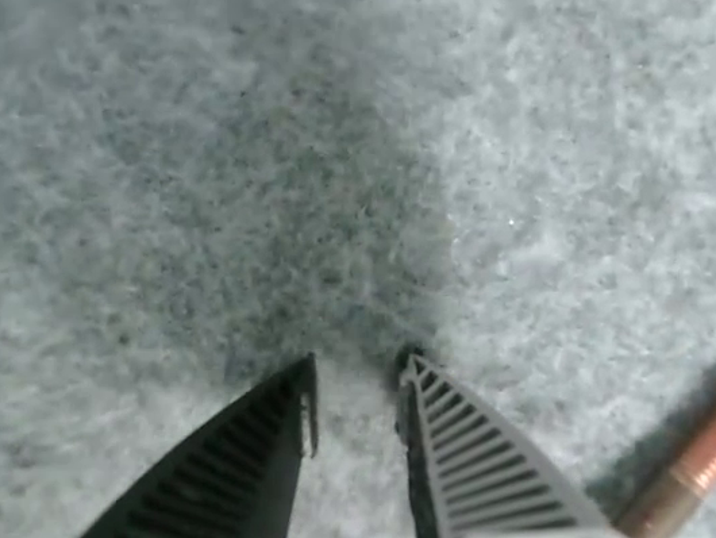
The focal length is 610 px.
Input: I'd like the distance from the camera to the surface at [331, 433].
A) 7.6cm
B) 4.5cm
C) 12.6cm
D) 2.7cm
Output: C)
Input: What is the depth value of the surface at [266, 303]?
A) 5.9cm
B) 2.8cm
C) 12.4cm
Output: C)
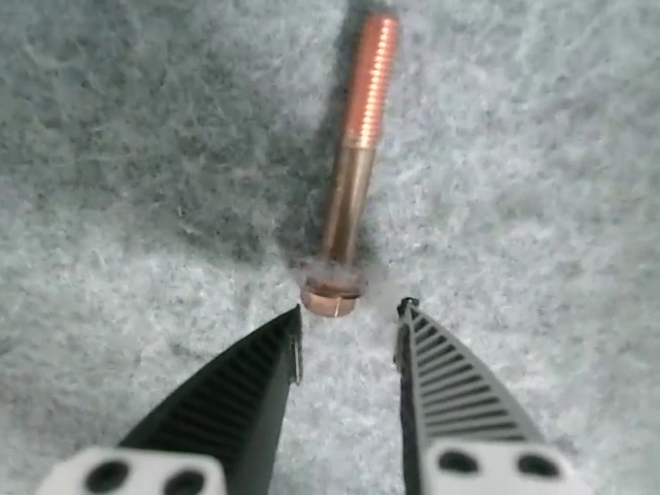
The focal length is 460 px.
Input: I'd like the distance from the camera to the surface at [579, 260].
A) 13.0cm
B) 8.9cm
Output: A)
Input: What is the depth value of the surface at [320, 475]?
A) 8.0cm
B) 17.6cm
Output: B)
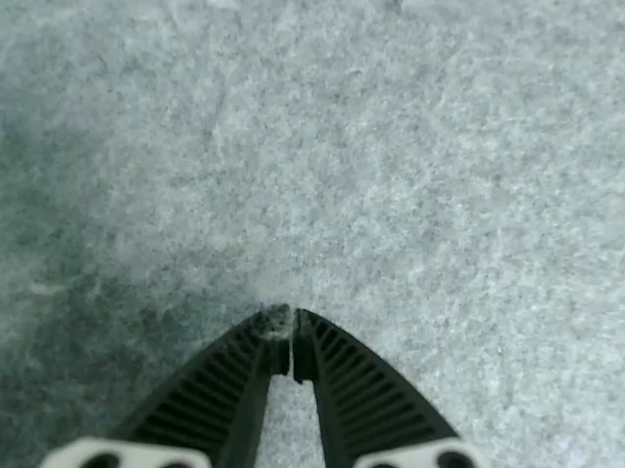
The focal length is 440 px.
Input: I'd like the distance from the camera to the surface at [526, 409].
A) 13.2cm
B) 5.0cm
C) 8.1cm
D) 3.1cm
Output: A)
Input: What is the depth value of the surface at [406, 442]?
A) 7.9cm
B) 5.3cm
Output: A)
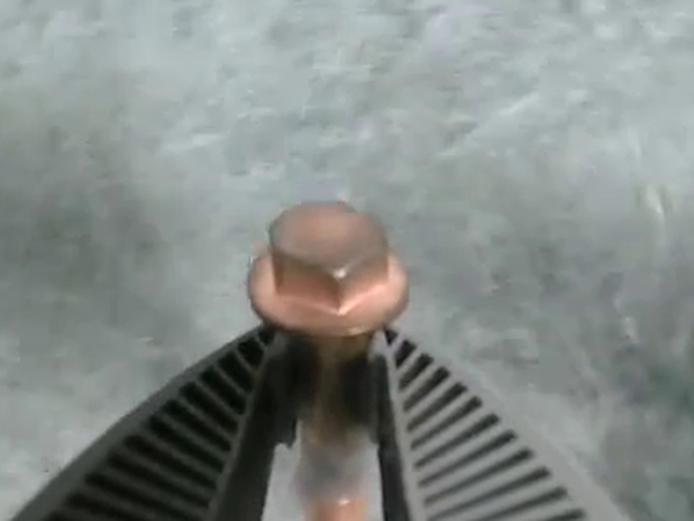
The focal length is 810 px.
Input: I'd like the distance from the camera to the surface at [157, 114].
A) 13.2cm
B) 21.2cm
Output: B)
Input: What is the depth value of the surface at [532, 0]?
A) 20.6cm
B) 38.9cm
Output: A)
